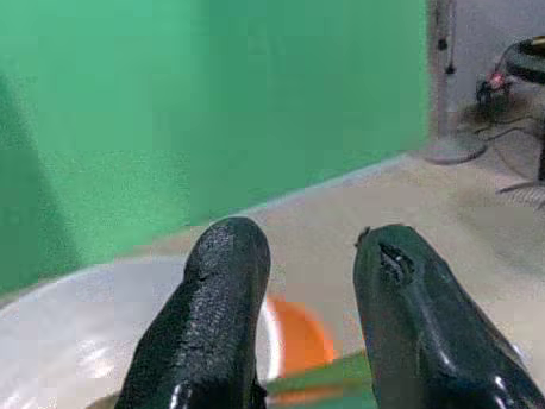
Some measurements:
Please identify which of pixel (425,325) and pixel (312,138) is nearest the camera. pixel (425,325)
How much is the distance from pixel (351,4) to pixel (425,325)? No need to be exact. 0.43 m
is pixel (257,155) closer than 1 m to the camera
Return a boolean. true
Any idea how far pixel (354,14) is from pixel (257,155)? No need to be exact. 0.15 m
